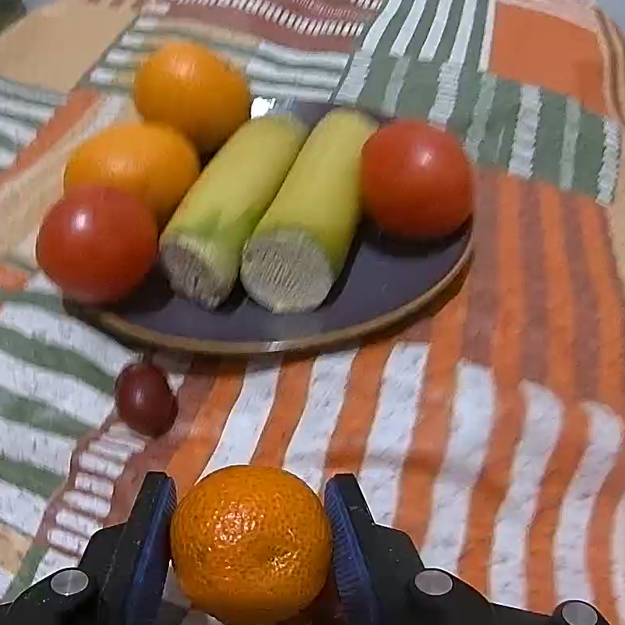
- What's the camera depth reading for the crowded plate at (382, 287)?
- 0.183 meters
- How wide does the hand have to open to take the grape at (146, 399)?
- 0.020 meters
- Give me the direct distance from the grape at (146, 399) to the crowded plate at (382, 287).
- 0.097 meters
